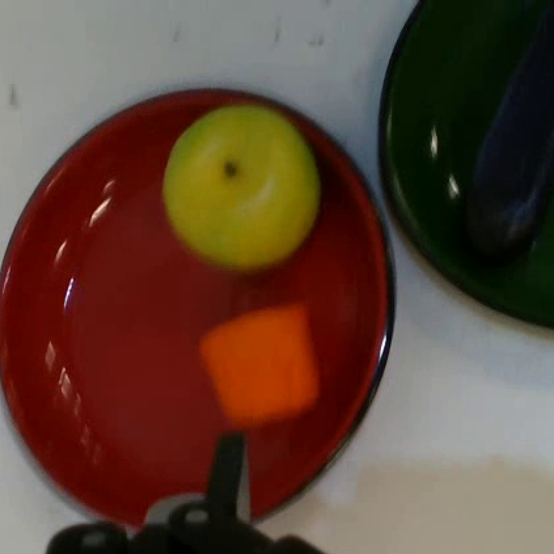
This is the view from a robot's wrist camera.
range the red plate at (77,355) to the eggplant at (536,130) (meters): 0.292
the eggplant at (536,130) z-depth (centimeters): 38.4
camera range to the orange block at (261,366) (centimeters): 39.5
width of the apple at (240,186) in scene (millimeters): 85
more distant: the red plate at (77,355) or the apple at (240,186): red plate
